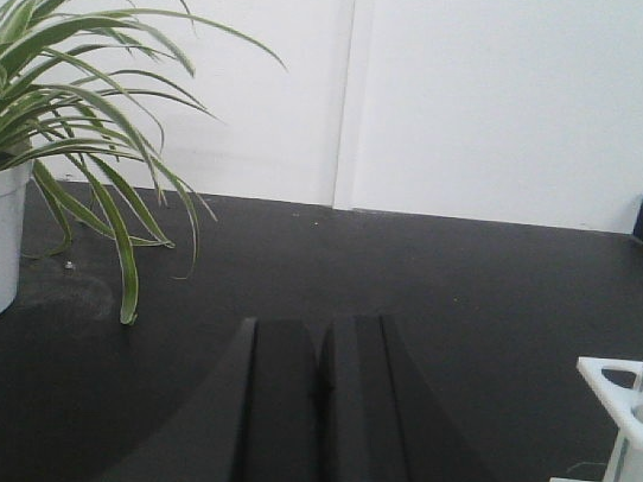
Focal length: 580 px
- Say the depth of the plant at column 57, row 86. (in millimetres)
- 444 mm.
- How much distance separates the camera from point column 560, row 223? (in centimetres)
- 87.5 cm.
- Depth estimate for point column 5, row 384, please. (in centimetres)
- 41.4 cm.
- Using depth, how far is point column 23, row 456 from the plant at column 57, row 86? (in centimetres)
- 26.3 cm.
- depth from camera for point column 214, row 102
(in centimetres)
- 80.8 cm.
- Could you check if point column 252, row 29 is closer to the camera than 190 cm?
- Yep.
